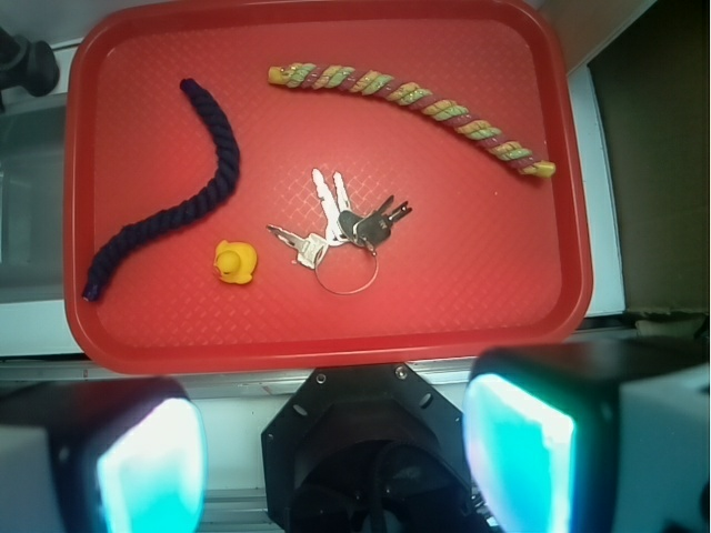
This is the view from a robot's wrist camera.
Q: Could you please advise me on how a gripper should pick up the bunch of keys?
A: Pinch the keys firmly near where they join the ring, so that the bunch lifts together.
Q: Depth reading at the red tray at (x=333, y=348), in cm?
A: 26.8 centimetres.
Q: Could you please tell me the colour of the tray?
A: Red
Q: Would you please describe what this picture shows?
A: A red tray holds a dark blue rope, a multicoloured twisted rope, a bunch of keys on a ring and a small yellow toy duck, with parts of a gripper visible at the bottom.
